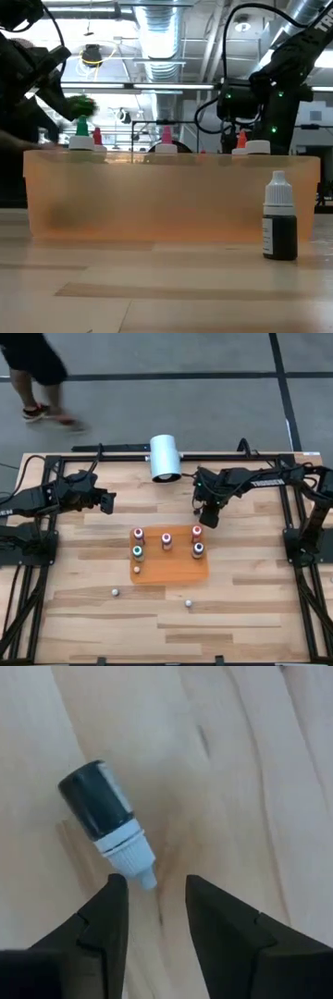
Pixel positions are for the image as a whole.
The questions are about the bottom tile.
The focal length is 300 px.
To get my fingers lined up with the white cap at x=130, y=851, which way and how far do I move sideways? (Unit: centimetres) left 1 cm
